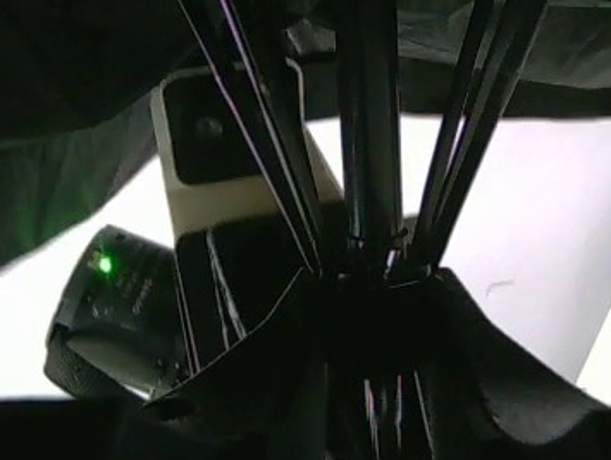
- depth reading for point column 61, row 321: 27 cm
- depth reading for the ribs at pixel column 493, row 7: 12 cm
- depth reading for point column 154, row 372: 27 cm
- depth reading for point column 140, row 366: 27 cm
